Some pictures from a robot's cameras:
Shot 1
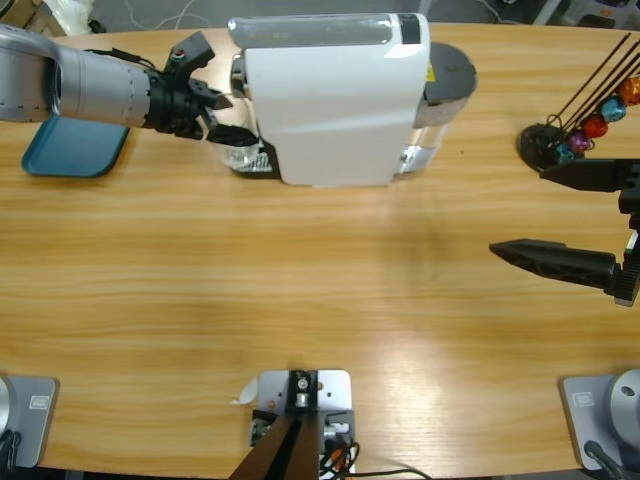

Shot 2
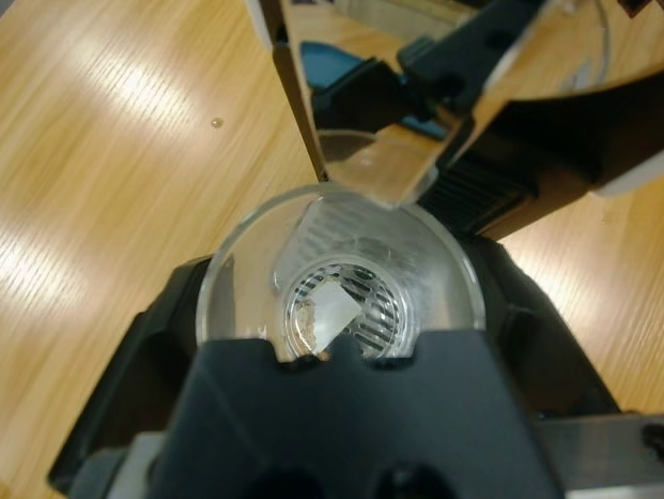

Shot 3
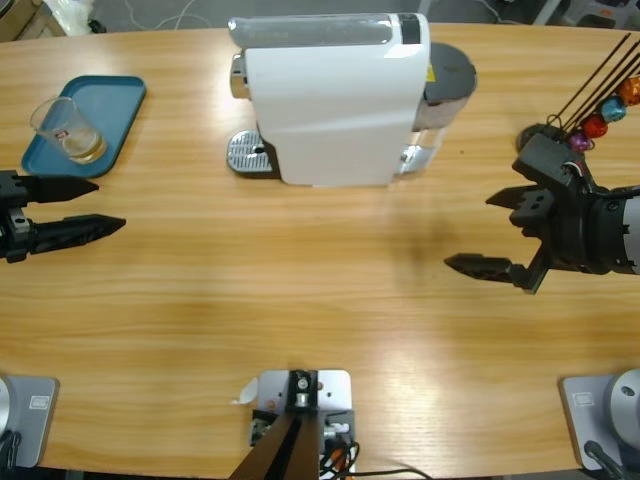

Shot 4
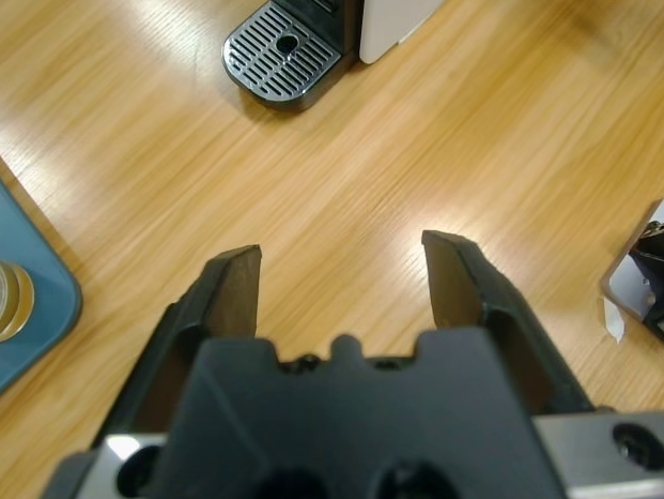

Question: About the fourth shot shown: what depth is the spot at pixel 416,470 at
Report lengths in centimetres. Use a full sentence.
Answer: The spot at pixel 416,470 lies at roughly 4 cm from the camera.

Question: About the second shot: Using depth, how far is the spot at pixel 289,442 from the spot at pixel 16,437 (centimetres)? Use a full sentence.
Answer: Going straight from the spot at pixel 289,442 to the spot at pixel 16,437 covers 25 cm.

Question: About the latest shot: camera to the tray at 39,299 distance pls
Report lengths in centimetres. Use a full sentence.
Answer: The depth of the tray at 39,299 is 25 cm.

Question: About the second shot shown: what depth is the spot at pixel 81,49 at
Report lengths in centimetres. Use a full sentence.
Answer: The photo places the spot at pixel 81,49 at a depth of 24 cm.

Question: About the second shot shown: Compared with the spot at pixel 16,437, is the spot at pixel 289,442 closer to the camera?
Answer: Yep.

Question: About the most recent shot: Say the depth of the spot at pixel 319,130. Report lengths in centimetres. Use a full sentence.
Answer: Along the camera's viewing axis, the spot at pixel 319,130 is 28 cm out.

